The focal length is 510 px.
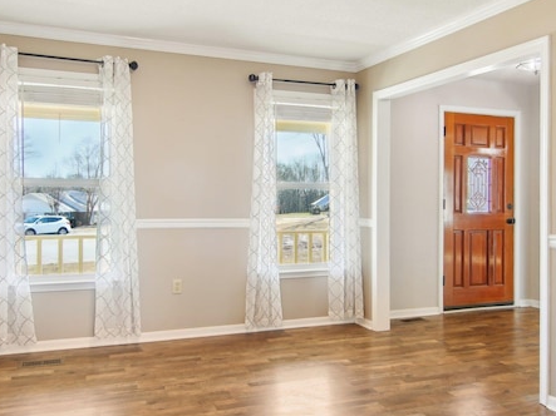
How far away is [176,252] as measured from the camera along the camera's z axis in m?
4.33

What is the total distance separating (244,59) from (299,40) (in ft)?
1.90

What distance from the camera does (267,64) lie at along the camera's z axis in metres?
4.62

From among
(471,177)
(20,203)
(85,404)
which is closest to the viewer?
(85,404)

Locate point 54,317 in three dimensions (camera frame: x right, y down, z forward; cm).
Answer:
(-174, 85, 397)

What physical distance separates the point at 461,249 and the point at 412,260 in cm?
70

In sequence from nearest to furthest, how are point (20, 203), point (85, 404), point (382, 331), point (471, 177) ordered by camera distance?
point (85, 404)
point (20, 203)
point (382, 331)
point (471, 177)

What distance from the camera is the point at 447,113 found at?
5407 millimetres

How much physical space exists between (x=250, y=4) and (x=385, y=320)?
118 inches

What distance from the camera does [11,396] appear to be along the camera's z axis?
3.04m

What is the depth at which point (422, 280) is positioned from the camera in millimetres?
5276

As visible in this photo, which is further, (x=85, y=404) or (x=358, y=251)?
(x=358, y=251)

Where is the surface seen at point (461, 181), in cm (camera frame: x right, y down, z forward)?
(198, -29, 556)

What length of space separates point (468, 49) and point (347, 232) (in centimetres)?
193

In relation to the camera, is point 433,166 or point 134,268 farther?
point 433,166

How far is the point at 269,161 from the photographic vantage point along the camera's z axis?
452cm

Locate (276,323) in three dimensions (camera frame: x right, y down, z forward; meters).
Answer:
(-0.01, 1.03, 4.60)

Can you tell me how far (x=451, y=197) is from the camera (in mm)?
5491

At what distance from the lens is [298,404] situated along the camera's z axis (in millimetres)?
3010

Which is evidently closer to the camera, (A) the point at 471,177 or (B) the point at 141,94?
(B) the point at 141,94

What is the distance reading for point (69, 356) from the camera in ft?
12.5

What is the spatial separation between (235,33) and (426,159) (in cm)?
242

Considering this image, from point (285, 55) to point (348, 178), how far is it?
4.18ft
